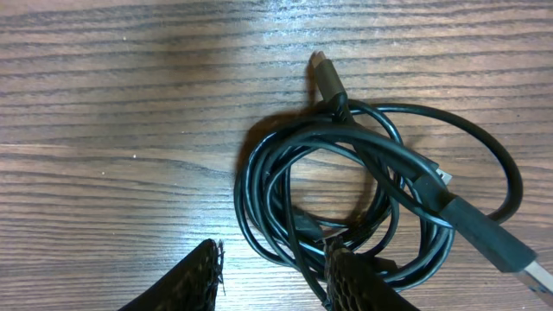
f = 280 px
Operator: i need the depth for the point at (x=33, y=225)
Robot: It's 15.4 cm away.
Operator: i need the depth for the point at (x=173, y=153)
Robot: It's 15.2 cm away.
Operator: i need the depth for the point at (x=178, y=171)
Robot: It's 15.6 cm away.
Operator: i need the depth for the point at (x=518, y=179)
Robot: It's 11.4 cm away.
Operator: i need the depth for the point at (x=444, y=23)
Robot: It's 14.9 cm away.
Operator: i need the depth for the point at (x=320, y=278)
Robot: It's 16.4 cm away.
